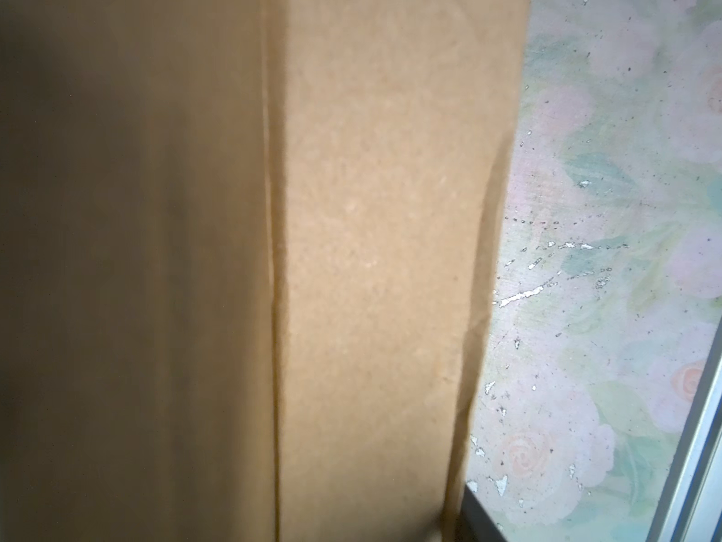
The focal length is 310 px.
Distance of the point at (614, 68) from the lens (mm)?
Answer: 219 millimetres
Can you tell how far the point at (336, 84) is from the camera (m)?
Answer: 0.054 metres
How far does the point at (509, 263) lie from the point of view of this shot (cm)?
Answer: 22.5 centimetres
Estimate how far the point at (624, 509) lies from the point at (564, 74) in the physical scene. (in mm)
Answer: 308 millimetres
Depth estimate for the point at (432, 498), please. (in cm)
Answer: 6.4 centimetres
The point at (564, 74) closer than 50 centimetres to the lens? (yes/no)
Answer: Yes
